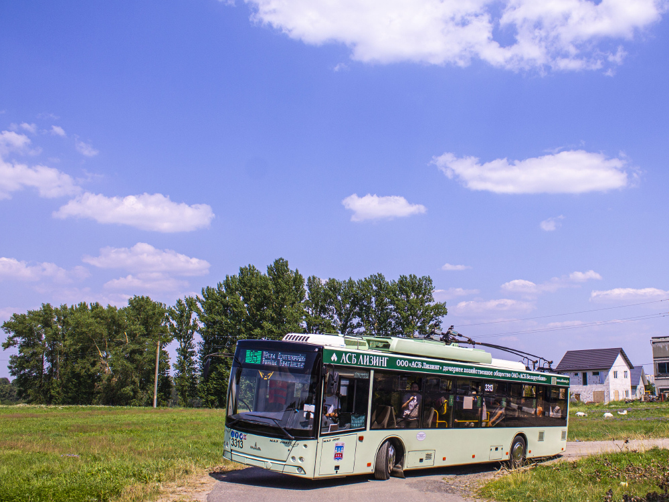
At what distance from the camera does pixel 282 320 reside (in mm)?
62729

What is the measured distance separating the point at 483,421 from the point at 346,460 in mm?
5169

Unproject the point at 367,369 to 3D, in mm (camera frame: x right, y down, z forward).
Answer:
(724, 2571, 12572)

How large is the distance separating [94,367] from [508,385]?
219 ft

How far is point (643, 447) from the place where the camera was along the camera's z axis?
17.9 meters

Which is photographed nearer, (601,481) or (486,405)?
(601,481)

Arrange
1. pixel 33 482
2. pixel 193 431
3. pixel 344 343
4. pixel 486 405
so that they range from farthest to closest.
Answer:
1. pixel 193 431
2. pixel 486 405
3. pixel 344 343
4. pixel 33 482

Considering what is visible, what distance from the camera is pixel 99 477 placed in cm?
1115

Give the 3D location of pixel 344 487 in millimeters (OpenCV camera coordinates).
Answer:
(218, 4863, 11912)

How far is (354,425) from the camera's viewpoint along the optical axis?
39.8ft

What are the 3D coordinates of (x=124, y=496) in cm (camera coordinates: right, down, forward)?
(-356, 417, 1001)

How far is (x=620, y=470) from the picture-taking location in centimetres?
1217

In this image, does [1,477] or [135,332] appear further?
[135,332]

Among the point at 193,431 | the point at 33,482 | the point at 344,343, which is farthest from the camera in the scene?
the point at 193,431

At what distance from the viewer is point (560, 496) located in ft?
33.7

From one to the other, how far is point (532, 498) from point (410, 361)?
408cm

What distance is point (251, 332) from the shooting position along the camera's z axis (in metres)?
62.5

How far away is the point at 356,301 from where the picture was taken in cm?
6626

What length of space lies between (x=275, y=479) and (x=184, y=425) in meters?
21.1

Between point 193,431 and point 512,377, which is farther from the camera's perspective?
point 193,431

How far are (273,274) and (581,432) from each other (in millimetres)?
40664

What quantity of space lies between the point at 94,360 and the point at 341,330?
32.2m

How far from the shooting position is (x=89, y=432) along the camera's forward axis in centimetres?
2671
